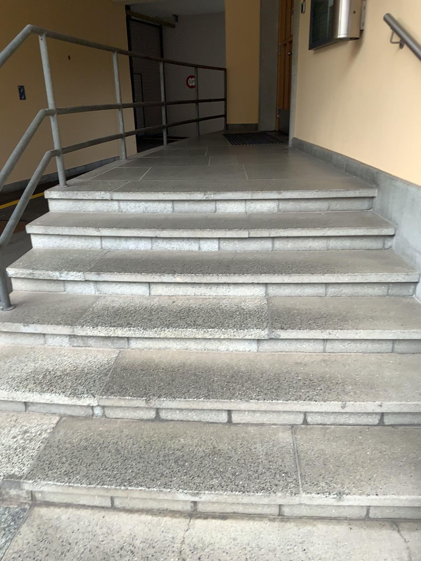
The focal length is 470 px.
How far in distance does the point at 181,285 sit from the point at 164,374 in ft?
1.85

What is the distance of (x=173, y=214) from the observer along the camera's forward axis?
9.37 ft

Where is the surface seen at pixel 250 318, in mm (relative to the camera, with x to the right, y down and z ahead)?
(190, 205, 2193)

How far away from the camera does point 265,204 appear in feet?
9.28

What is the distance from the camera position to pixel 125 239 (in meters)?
2.70

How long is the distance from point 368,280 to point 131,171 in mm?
2087

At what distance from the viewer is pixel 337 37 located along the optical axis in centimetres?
341

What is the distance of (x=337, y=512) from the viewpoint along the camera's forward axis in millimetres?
1640

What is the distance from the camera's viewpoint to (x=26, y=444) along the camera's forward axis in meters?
1.83

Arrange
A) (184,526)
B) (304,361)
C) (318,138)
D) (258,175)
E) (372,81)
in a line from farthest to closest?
(318,138) > (258,175) > (372,81) > (304,361) > (184,526)

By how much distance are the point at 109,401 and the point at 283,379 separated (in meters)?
0.72

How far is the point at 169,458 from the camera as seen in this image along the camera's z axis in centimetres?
174

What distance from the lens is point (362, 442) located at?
1.79 m

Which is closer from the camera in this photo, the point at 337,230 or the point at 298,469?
the point at 298,469

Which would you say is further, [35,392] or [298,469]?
[35,392]

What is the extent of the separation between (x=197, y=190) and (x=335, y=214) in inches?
33.7

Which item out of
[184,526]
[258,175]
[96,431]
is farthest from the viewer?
[258,175]

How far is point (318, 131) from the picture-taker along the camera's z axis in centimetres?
405

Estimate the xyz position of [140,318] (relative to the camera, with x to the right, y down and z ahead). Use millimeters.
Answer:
(-331, 208, 2225)

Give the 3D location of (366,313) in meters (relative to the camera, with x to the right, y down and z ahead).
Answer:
(0.73, 0.18, 2.18)

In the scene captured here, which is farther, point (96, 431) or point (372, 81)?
point (372, 81)

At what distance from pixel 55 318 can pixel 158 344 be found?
544mm

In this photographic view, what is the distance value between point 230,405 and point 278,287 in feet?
2.43
